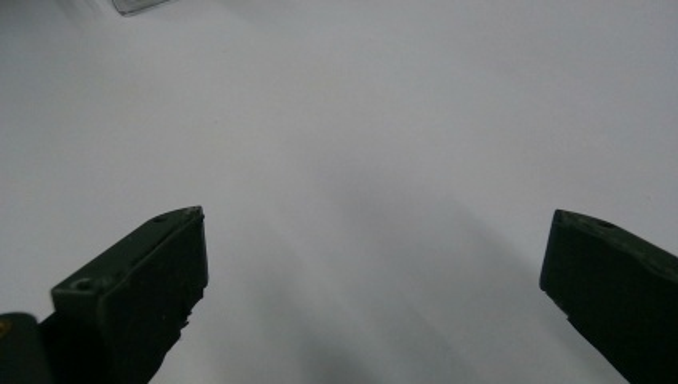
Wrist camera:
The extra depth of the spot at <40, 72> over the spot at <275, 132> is 4.5 centimetres.
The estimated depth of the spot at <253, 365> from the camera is 12.5 centimetres.
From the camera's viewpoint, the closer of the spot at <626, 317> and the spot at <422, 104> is the spot at <626, 317>.
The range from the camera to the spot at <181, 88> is 22.3 centimetres.
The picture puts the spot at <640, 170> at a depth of 17.2 centimetres.
